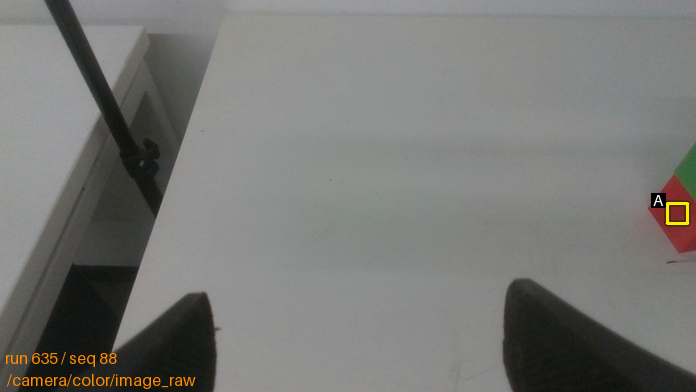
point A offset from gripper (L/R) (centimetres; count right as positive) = +27.1
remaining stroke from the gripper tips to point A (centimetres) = 27.4
